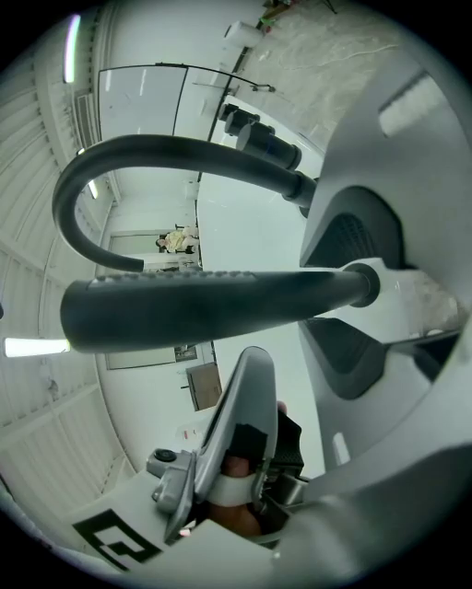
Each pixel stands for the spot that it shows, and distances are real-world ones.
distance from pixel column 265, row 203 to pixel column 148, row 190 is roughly 4.22 m
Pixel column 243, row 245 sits 0.82 m from the camera.
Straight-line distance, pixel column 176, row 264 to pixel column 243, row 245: 3.06 m.
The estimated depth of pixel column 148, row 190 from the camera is 3.09 m.
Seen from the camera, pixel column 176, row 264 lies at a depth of 3.43 m.
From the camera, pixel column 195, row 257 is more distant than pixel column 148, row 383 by 0.97 m.
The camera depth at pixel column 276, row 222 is 0.78 m.
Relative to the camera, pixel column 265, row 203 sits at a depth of 0.79 m.
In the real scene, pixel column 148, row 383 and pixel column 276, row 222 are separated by 3.49 m, point to point.
